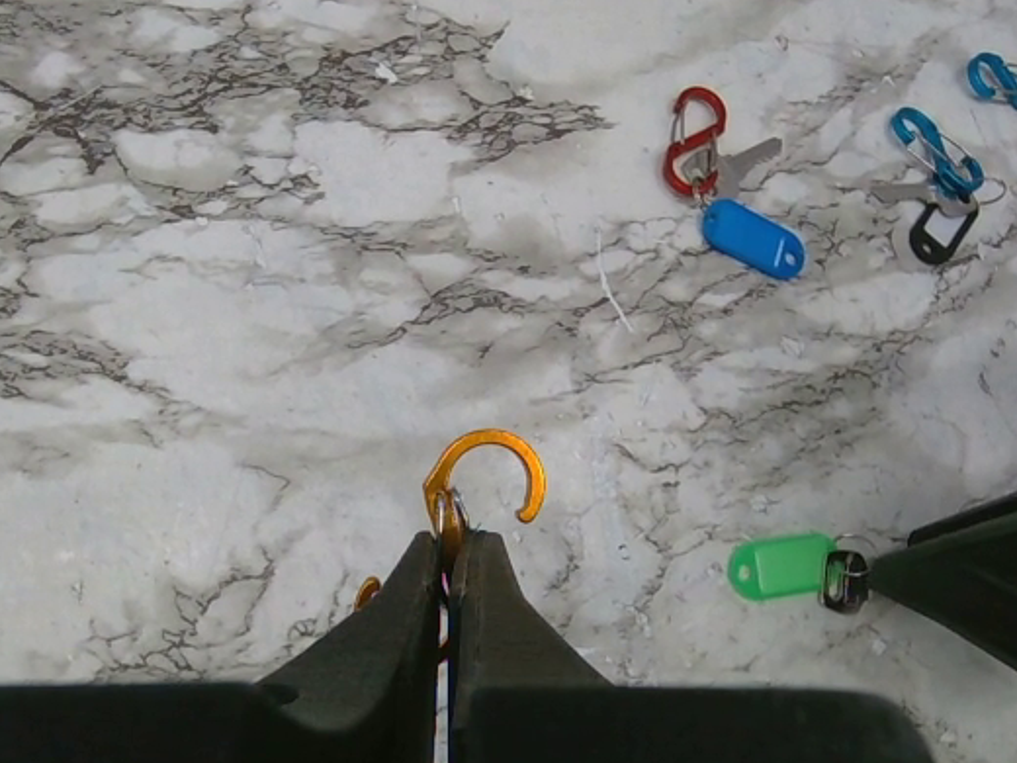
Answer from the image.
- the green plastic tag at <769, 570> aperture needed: 2.1 centimetres
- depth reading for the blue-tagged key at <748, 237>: 31.2 centimetres
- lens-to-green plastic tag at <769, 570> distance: 28.9 centimetres
